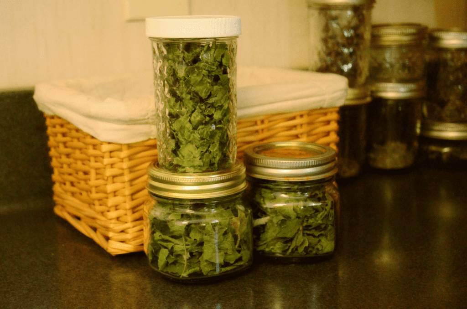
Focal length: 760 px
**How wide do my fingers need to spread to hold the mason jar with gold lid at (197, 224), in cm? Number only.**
8.1

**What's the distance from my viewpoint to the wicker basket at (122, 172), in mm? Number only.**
607

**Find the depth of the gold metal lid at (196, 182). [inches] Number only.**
21.6

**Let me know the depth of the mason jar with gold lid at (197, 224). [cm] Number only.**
55.3

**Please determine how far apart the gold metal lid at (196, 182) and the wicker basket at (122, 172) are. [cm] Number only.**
8.5

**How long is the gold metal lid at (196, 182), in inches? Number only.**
2.8

